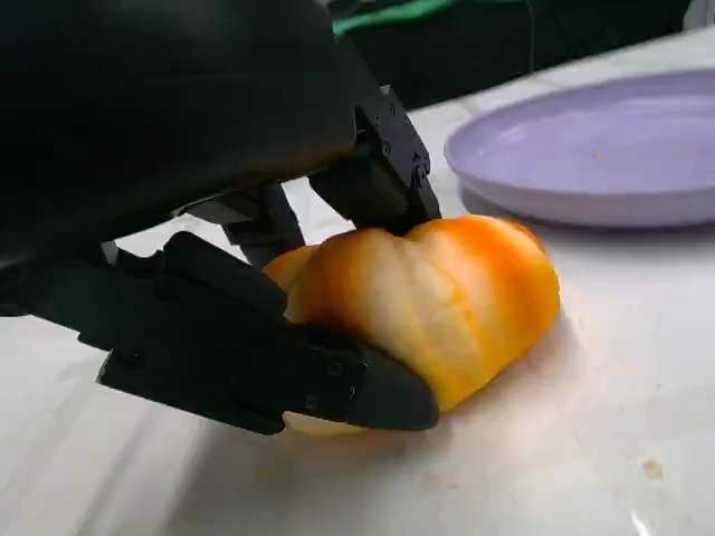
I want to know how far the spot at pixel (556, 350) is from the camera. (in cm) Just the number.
14.1
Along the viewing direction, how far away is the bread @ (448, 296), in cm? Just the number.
11.2
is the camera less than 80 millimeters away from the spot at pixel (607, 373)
Nope.
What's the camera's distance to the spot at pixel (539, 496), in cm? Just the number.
10.2
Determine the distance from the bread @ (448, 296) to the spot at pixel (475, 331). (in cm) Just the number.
1.2
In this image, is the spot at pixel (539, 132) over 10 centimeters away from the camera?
Yep.
